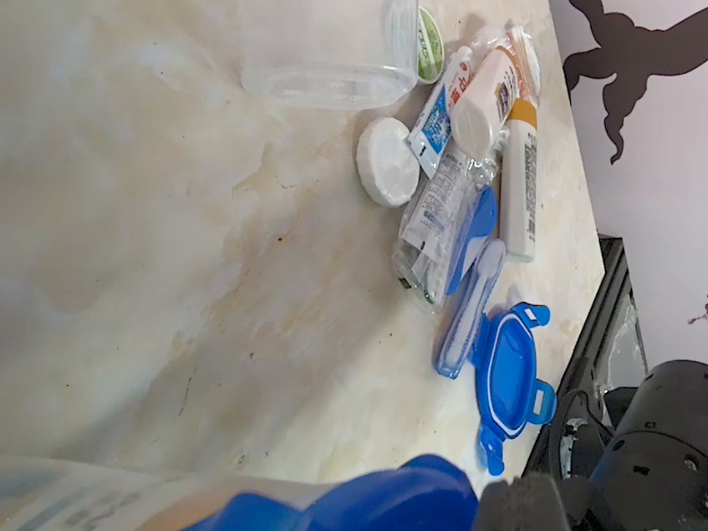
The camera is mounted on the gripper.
Operator: How far into the scene is point column 348, row 492, counting from the camera? Round it. Reply in plain English.
Robot: About 4 inches from the camera.
Operator: How far away from the viewer does the blue toothbrush at column 474, row 289 sit? Round it. Reply in plain English.
Robot: It's about 15 inches away.
Operator: How far away from the viewer does the round white tub at column 389, row 160 sit? Round it. Reply in plain English.
Robot: Looks like 12 inches.
Operator: Let me know the depth of the toothpaste tube at column 440, row 119. Round it. Reply in plain English.
Robot: That's 13 inches.
Operator: Which one is closer to the lens, point column 355, row 166 or the loose blue lid at column 514, row 376, in this image? Reply in plain English.
Robot: That's point column 355, row 166.
Operator: How far would I have to move to get from the blue toothbrush at column 474, row 289 to the loose blue lid at column 514, row 376 in a straight line? Round it. Reply in plain English.
Robot: 4 inches
Operator: depth check: point column 249, row 403 vs point column 12, row 103, which is farther
Reply in plain English.
Robot: Point column 249, row 403 sits farther back.
